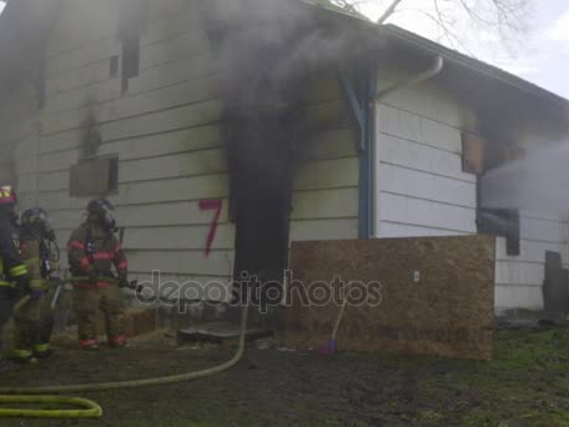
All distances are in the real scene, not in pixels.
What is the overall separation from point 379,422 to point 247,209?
156 inches

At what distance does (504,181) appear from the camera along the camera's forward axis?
910 cm

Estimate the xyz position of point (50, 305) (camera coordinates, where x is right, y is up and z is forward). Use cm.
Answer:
(-269, -106, 650)

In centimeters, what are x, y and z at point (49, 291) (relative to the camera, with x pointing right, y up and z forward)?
(-295, -98, 708)

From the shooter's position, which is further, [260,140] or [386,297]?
[260,140]

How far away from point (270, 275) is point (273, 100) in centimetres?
213

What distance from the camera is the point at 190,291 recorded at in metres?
8.00

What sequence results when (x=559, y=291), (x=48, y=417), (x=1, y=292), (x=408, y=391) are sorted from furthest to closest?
(x=559, y=291) > (x=1, y=292) > (x=408, y=391) > (x=48, y=417)

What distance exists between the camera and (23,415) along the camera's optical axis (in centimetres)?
372

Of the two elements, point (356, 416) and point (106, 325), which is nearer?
point (356, 416)

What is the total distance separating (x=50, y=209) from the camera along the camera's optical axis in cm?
1037

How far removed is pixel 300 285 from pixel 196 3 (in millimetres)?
4350

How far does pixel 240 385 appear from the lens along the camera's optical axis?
15.5 ft

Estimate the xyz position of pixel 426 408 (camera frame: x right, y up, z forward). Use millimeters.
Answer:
(969, -1340, 3988)

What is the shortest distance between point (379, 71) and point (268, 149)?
5.30 ft

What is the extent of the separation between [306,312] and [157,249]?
3.12 metres

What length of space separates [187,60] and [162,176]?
1.73 metres

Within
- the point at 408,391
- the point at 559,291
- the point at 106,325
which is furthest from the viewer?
the point at 559,291

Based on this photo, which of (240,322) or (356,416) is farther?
(240,322)

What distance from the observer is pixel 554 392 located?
4422 mm

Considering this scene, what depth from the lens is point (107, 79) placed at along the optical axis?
31.6 feet

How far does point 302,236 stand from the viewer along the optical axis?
6935 mm

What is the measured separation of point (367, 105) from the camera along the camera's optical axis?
671 centimetres
